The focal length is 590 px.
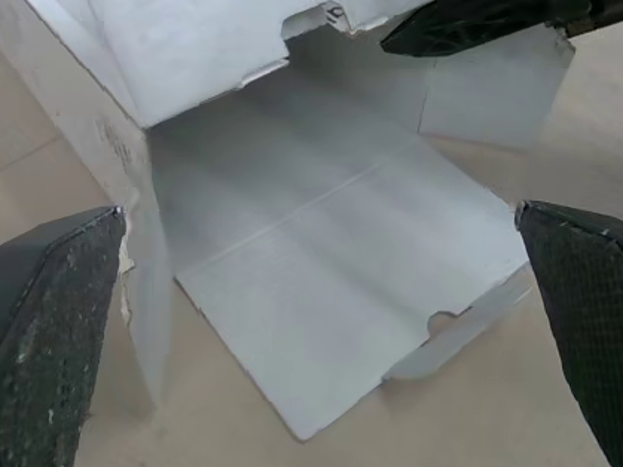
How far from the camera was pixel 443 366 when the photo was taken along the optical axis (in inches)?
8.51

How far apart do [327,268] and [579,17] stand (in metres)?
0.135

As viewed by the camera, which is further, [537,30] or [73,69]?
[537,30]

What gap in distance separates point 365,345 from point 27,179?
0.576 ft

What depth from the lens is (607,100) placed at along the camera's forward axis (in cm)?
31.7

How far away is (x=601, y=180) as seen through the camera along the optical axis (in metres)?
0.277

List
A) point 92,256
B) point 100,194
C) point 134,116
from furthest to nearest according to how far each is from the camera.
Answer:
point 100,194
point 134,116
point 92,256

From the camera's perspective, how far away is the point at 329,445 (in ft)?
0.646

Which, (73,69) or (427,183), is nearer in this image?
(73,69)

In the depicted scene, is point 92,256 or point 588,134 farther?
point 588,134

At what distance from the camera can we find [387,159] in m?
0.283

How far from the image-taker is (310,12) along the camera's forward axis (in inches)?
7.72

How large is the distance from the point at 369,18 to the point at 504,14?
60mm

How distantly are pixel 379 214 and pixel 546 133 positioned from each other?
0.346 ft

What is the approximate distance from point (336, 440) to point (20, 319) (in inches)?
6.00

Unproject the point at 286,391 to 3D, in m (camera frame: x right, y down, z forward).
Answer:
(-0.009, 0.055, 0.208)

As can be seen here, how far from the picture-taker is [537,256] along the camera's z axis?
0.319 ft

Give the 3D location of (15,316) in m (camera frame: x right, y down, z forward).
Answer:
(-0.031, 0.009, 0.062)

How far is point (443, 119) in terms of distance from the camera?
291 millimetres

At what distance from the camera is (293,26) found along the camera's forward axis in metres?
0.193

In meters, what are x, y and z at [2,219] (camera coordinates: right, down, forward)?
(-0.137, -0.006, 0.255)

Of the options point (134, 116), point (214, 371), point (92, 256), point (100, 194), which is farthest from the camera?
point (100, 194)

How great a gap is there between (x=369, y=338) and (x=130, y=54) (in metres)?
0.130
